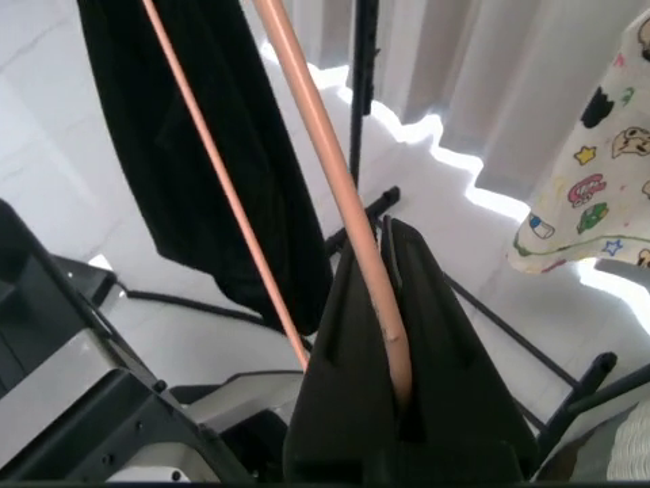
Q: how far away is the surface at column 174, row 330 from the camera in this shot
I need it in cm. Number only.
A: 114.9
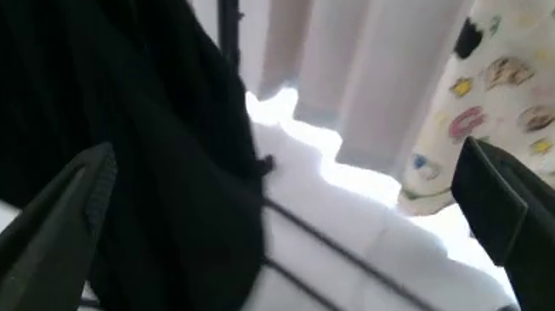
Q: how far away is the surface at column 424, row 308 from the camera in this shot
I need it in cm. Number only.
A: 111.5
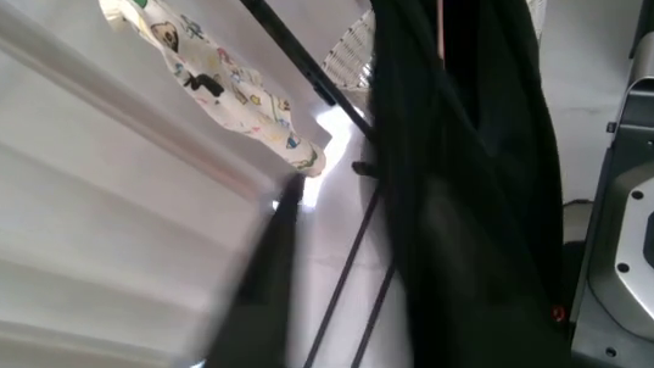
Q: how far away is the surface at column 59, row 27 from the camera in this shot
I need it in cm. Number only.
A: 82.2
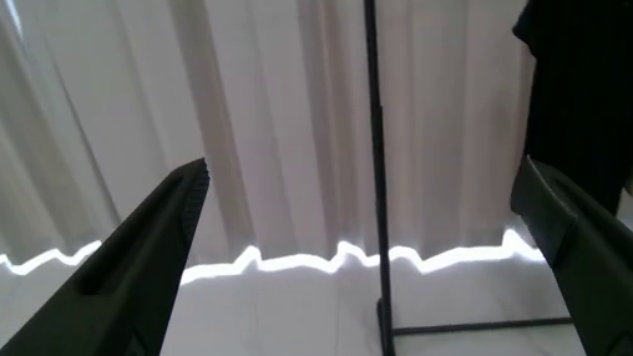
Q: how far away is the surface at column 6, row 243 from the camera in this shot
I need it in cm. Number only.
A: 159.0
